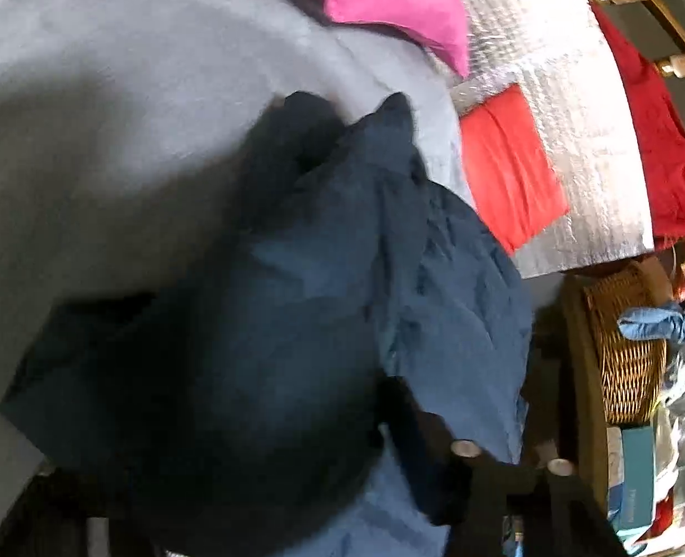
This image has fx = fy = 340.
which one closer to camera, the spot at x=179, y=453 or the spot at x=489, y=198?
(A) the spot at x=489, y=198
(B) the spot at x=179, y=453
(B) the spot at x=179, y=453

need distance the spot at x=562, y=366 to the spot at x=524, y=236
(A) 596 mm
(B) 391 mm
(A) 596 mm

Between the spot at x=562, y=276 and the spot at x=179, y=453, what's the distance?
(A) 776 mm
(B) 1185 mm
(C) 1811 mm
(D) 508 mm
(B) 1185 mm

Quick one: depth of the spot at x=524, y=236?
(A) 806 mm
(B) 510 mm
(A) 806 mm

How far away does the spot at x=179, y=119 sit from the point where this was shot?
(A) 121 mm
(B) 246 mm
(A) 121 mm

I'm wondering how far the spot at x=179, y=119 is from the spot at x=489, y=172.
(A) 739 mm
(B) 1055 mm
(A) 739 mm

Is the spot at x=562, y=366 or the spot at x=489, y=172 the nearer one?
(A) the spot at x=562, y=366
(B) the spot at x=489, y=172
(B) the spot at x=489, y=172

